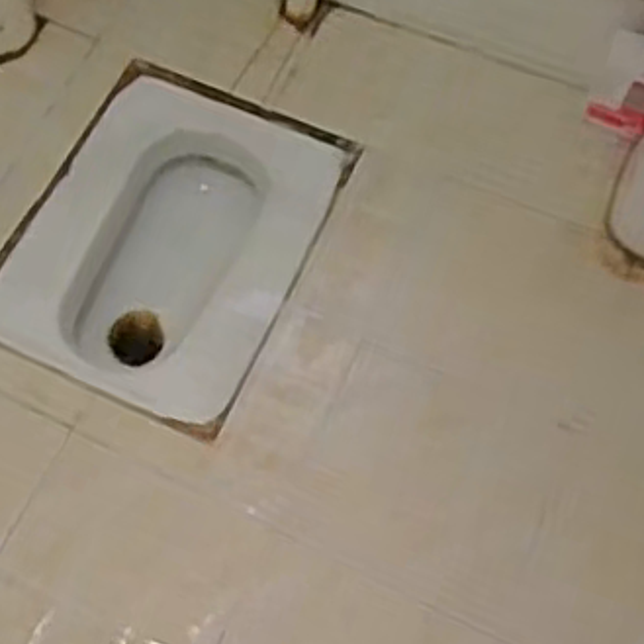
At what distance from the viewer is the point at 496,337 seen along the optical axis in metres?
1.667

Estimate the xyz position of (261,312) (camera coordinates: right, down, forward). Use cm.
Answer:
(-9.2, -1.5, 164.1)

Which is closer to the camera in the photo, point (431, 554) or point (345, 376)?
point (431, 554)

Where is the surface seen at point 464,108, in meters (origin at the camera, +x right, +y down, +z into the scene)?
(0.214, -0.325, 1.686)

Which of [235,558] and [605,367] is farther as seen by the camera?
[605,367]

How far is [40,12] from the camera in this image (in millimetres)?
1761

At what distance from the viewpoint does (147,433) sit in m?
1.485

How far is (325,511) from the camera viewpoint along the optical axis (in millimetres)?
1444

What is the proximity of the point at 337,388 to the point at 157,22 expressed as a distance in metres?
0.694

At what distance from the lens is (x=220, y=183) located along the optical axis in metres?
1.803

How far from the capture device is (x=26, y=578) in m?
1.407

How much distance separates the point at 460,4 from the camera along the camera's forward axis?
1625 millimetres

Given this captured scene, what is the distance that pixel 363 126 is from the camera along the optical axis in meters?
1.693

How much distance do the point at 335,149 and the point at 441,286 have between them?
0.857ft

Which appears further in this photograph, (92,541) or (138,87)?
(138,87)

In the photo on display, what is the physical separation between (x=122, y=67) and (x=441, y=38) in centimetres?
53.8

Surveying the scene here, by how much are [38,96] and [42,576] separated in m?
0.823

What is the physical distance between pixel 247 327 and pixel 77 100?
527 millimetres

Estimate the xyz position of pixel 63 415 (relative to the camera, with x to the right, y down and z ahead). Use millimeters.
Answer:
(-358, 131, 1498)

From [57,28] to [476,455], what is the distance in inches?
37.98

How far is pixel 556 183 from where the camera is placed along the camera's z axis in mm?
1687
